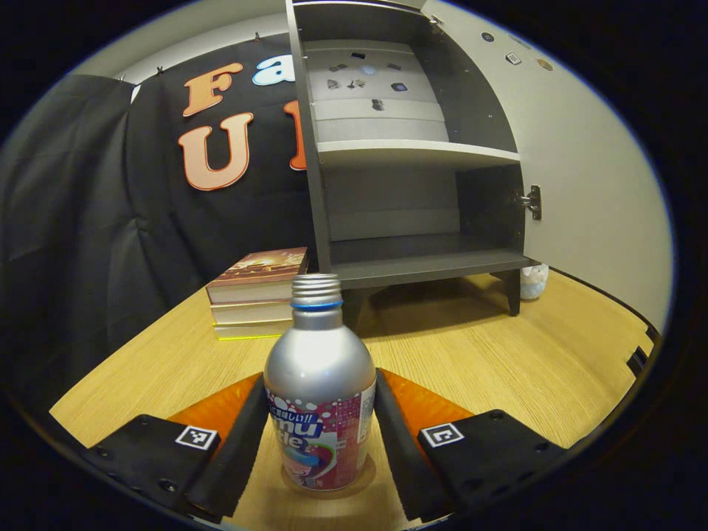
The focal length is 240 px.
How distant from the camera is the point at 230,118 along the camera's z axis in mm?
605

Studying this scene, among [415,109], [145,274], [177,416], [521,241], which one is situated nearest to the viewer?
[177,416]

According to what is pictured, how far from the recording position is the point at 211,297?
0.369 metres

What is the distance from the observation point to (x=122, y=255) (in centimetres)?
56.0

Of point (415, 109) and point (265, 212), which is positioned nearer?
point (415, 109)

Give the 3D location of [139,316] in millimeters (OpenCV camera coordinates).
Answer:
(-824, 226, 611)

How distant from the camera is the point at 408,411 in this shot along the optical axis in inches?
3.57

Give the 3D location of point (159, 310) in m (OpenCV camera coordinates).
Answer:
(-0.789, 0.214, 0.709)

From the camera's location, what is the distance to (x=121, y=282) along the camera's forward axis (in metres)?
0.551

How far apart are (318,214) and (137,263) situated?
2.825 ft

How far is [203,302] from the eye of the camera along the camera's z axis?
57.9 centimetres

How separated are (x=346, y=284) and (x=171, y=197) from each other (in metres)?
0.868

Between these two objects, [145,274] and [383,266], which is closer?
[383,266]

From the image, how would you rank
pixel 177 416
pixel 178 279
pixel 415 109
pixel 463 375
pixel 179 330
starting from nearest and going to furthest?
pixel 177 416, pixel 463 375, pixel 179 330, pixel 415 109, pixel 178 279

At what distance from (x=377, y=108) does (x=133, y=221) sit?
3.229 feet

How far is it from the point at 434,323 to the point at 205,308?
1.847 feet

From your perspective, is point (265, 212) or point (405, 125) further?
point (265, 212)

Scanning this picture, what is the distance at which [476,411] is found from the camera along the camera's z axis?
197mm

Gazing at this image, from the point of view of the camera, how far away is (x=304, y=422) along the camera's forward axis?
92 millimetres

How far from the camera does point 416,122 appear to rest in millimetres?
522

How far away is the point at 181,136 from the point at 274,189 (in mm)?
506

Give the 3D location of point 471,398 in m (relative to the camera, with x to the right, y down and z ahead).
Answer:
(0.153, 0.181, 0.220)

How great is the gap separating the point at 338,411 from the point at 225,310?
0.362 meters
